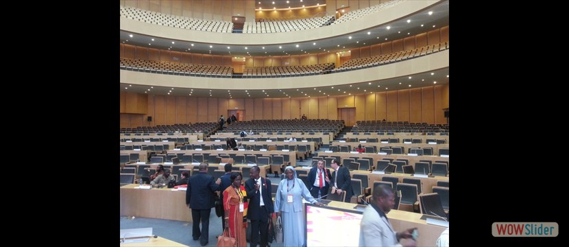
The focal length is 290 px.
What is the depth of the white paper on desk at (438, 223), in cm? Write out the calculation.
Edges: (426, 219), (448, 224)
True size ≈ 26.1 cm
Apparent size = √((448 − 426)² + (224 − 219)²) = 23 px
Distance = focal length × true size / apparent size = 290 × 26.1 / 23 = 329.1 cm
